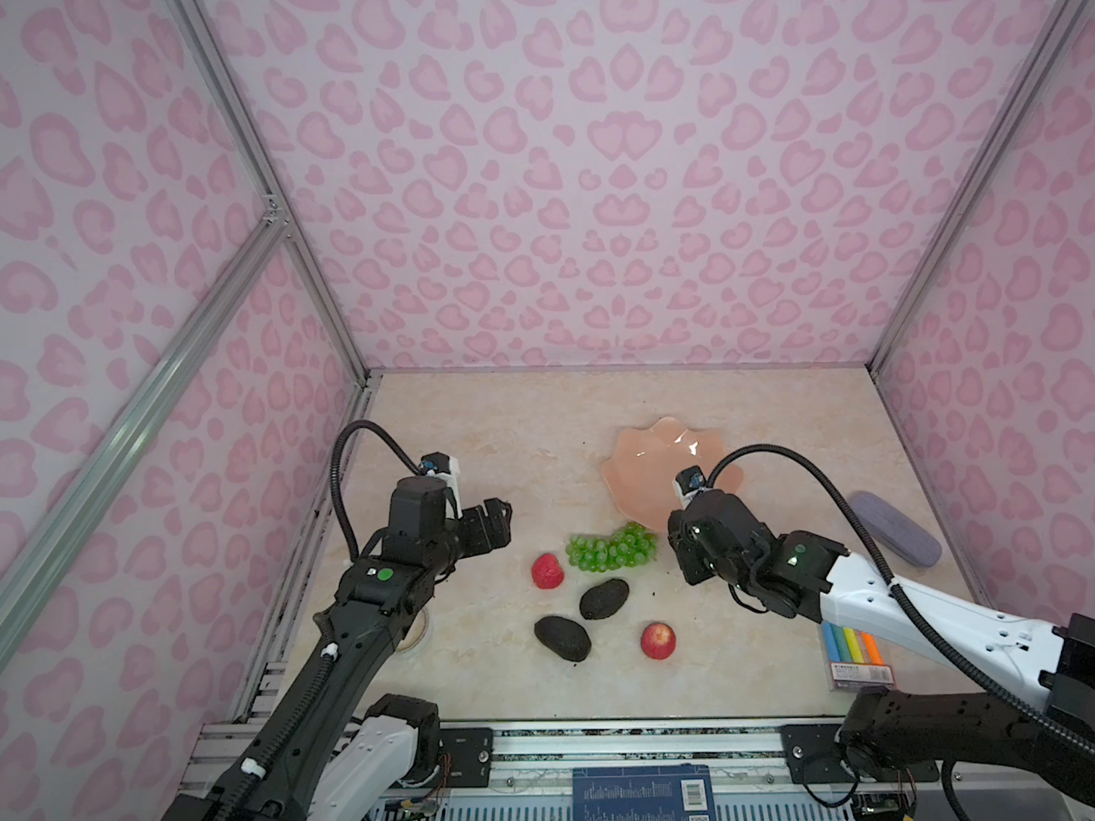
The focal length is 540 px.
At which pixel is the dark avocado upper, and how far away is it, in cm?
(600, 600), 84.9 cm
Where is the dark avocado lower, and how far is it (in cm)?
(567, 639), 80.7 cm
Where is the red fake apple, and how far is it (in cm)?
(658, 640), 81.2 cm
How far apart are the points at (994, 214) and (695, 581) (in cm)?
80.4
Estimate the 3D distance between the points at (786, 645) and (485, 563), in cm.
50.9
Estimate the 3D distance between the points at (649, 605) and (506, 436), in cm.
44.7
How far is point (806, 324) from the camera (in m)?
1.183
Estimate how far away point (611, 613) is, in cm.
86.7
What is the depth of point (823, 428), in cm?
112.7
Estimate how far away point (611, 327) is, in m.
1.185
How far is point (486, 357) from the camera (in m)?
1.248
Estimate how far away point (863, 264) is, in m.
1.068
